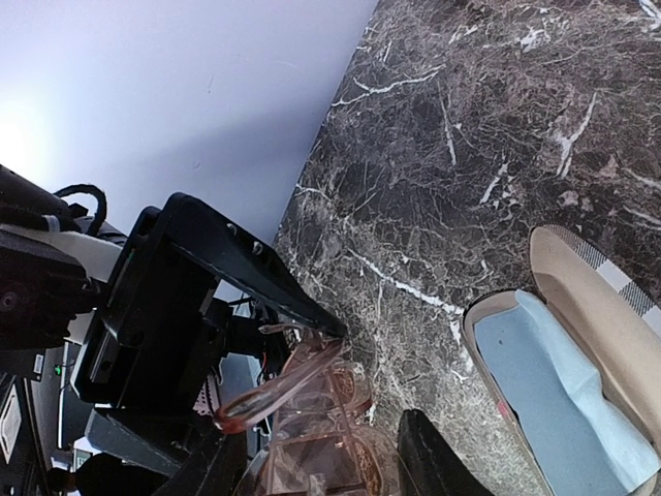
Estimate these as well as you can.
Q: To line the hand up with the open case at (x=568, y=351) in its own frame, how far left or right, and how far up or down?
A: 134 millimeters right and 30 millimeters down.
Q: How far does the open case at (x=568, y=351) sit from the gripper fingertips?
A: 148 millimeters.
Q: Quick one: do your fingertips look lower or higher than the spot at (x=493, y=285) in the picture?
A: Lower.
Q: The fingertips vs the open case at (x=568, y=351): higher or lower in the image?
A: Lower.
